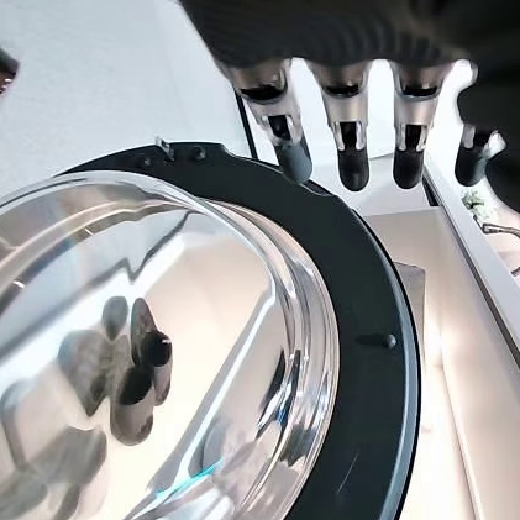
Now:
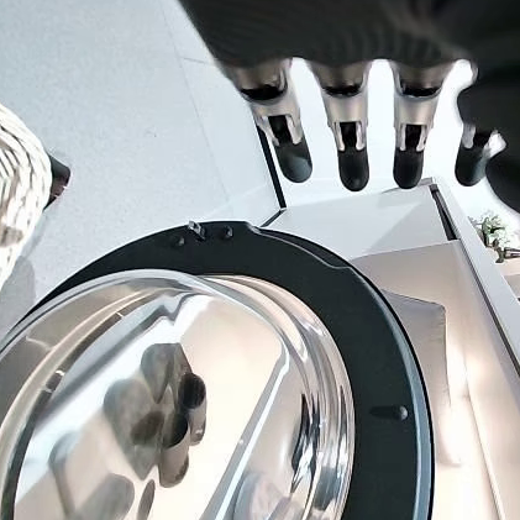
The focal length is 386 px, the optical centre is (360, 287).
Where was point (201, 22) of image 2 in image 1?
on the gripper
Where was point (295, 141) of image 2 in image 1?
on the gripper
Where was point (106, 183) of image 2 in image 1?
[64, 120]
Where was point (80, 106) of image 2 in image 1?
[36, 31]
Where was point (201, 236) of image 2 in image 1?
[170, 157]
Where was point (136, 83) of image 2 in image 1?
[99, 14]
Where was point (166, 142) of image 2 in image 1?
[131, 84]
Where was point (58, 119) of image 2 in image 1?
[10, 42]
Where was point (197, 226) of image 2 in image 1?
[165, 145]
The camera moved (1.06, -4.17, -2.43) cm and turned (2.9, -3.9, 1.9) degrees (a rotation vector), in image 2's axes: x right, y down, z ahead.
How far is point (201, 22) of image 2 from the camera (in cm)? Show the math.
Same point in image 1: it moves with the camera, so can't triangulate
Depth by eye ≈ 7.8 cm
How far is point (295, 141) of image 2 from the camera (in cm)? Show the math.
Same point in image 1: it moves with the camera, so can't triangulate
Depth by eye ≈ 15.7 cm
